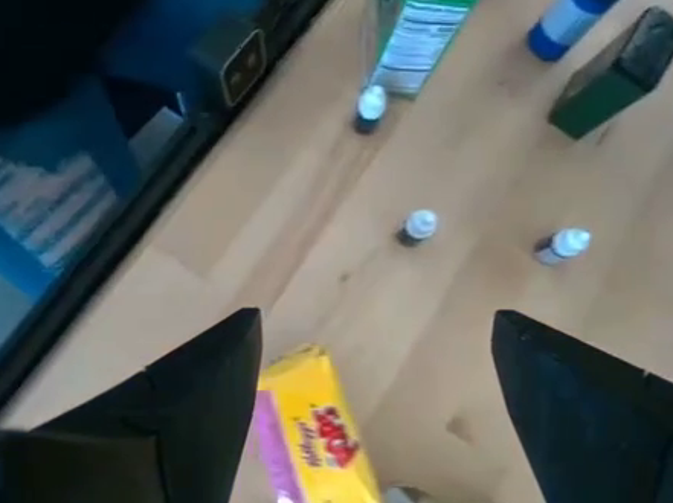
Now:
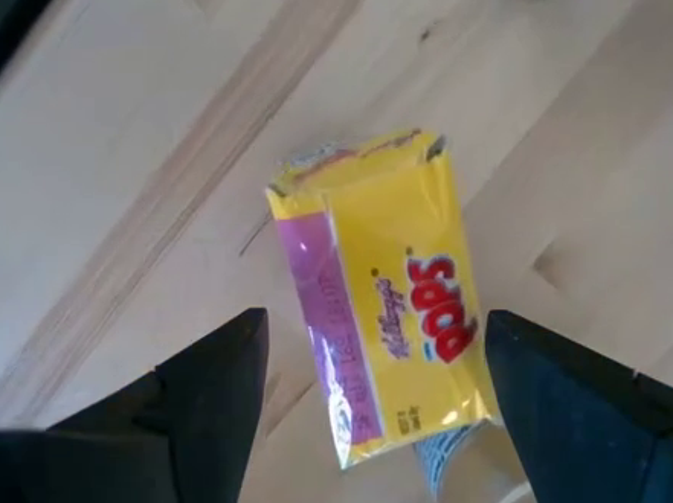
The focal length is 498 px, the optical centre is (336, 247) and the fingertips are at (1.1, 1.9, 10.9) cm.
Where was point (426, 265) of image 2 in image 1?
[322, 412]
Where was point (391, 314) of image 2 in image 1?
[307, 442]
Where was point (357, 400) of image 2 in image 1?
[294, 498]
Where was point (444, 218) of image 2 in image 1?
[330, 386]
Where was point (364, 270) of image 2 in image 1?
[290, 418]
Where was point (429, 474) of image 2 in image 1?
out of view
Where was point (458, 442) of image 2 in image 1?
out of view
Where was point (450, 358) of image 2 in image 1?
[344, 466]
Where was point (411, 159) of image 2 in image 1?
[310, 358]
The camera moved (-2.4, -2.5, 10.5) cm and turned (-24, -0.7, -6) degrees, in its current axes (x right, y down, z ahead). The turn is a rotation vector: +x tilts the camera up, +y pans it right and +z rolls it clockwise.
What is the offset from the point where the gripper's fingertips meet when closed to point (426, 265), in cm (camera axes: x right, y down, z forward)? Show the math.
In image 1: (322, 412)
Lens distortion: small
Corrected for the turn = (322, 412) rotated by (24, 0.7, 6) degrees = (323, 196)
Parallax in x = 323 - 426 = -103 px
Pixels from centre = 323 - 336 = -13 px
Depth = (focal length · move right - pixels from centre · move ahead) / parallax = (498 · (-2.4) - (-13) · 10.5) / (-103) = (-1195.2 - (-136.5)) / (-103) = -1058.7 / (-103) = 10.3 cm
Right of the camera = (x - centre x) · depth / focal length = (426 - 336) · 10.3 / 498 = 1.9 cm
Down from the camera = (y - centre y) · depth / focal length = (265 - 247) · 10.3 / 498 = 0.4 cm
From the fingertips = (right, down, depth) - fingertips = (1.9, 0.4, 10.3) - (1.1, 1.9, 10.9) = (0.8, -1.5, -0.6) cm
Would the fingertips close on that exact spot? maybe
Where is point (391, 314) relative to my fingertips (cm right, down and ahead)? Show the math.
In image 1: (307, 442)
Lens distortion: small
Corrected for the turn = (307, 442) rotated by (24, 0.7, 6) degrees = (307, 221)
Parallax in y = 221 - 314 = -93 px
Pixels from centre = 221 - 247 = -26 px
Depth = (focal length · move down - pixels from centre · move ahead) / parallax = (498 · (-2.5) - (-26) · 10.5) / (-93) = (-1245 - (-273)) / (-93) = -972 / (-93) = 10.5 cm
Right of the camera = (x - centre x) · depth / focal length = (391 - 336) · 10.5 / 498 = 1.2 cm
Down from the camera = (y - centre y) · depth / focal length = (314 - 247) · 10.5 / 498 = 1.4 cm
From the fingertips = (right, down, depth) - fingertips = (1.2, 1.4, 10.5) - (1.1, 1.9, 10.9) = (0.1, -0.5, -0.4) cm
Would the fingertips close on that exact spot? yes
